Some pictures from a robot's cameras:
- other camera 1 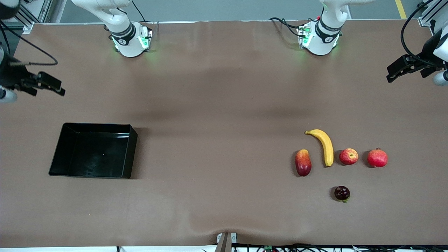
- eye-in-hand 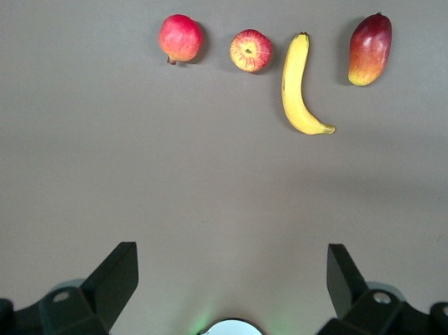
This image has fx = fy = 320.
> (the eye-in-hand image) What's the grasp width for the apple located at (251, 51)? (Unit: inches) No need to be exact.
3 inches.
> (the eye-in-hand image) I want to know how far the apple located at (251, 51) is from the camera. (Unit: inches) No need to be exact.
22 inches.
